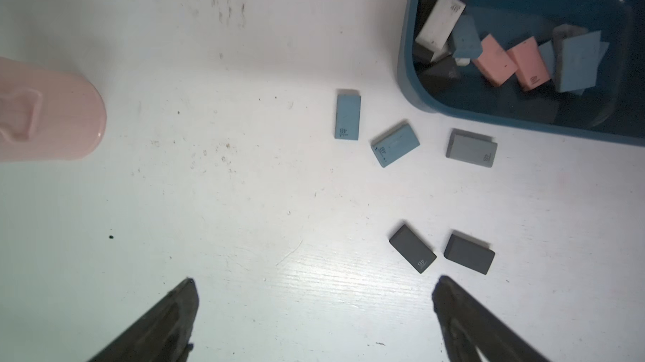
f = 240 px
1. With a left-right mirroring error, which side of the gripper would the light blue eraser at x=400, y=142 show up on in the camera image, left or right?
Left.
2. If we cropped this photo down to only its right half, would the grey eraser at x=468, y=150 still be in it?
Yes.
